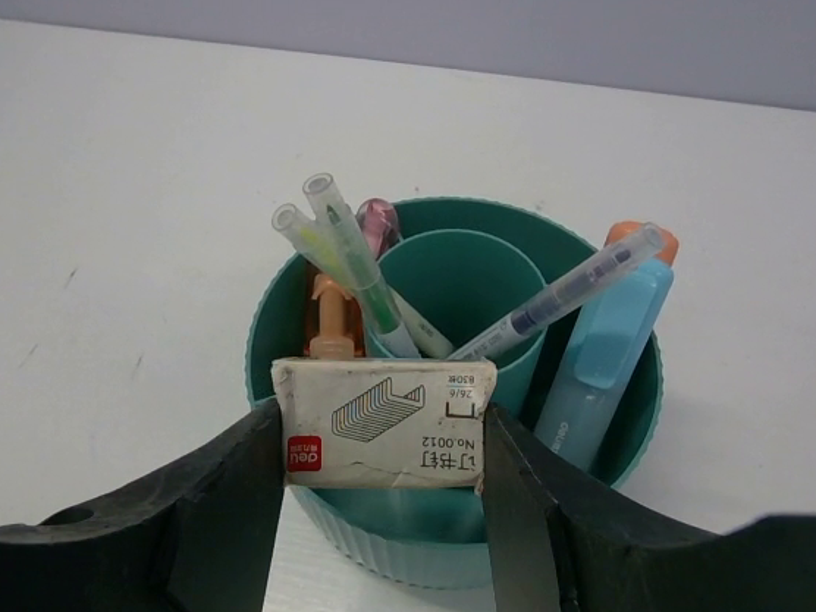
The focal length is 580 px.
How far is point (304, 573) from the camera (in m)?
0.254
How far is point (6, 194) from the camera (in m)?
0.395
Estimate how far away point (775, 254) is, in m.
0.353
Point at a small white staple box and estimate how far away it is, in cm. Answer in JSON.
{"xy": [367, 421], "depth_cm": 13.8}
